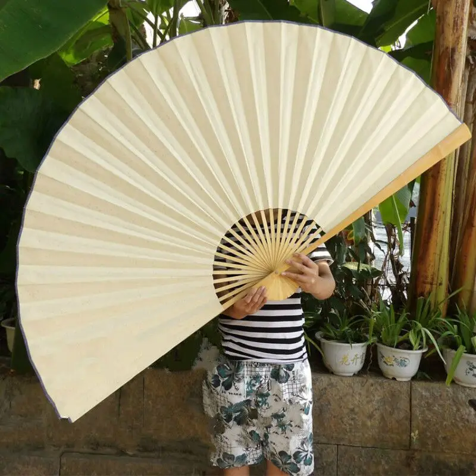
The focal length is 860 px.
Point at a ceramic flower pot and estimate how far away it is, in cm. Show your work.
Location: (398, 362)
Edge pixels: (378, 359), (419, 365)
Span in pixels = √((419 − 378)² + (365 − 359)²) = 41 px
True span ≈ 15.9 cm
Distance from the camera = focal length × true span / span in pixels = 860 × 15.9 / 41 = 333.5 cm
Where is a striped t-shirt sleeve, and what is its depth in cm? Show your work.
Location: (320, 250)
Edge pixels: (312, 225), (329, 265)
Span in pixels = √((329 − 312)² + (265 − 225)²) = 43 px
True span ≈ 14.3 cm
Distance from the camera = focal length × true span / span in pixels = 860 × 14.3 / 43 = 286.0 cm
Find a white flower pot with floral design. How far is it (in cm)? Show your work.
Location: (343, 356)
Edge pixels: (316, 337), (363, 365)
Span in pixels = √((363 − 316)² + (365 − 337)²) = 55 px
True span ≈ 21.7 cm
Distance from the camera = focal length × true span / span in pixels = 860 × 21.7 / 55 = 339.3 cm
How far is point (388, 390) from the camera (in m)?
3.352
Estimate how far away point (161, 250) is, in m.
2.433
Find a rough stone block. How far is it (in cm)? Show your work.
Location: (362, 410)
Edge pixels: (314, 403), (409, 419)
Span in pixels = √((409 − 314)² + (419 − 403)²) = 96 px
True span ≈ 37.9 cm
Distance from the camera = focal length × true span / span in pixels = 860 × 37.9 / 96 = 339.5 cm
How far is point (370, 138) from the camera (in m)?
2.453
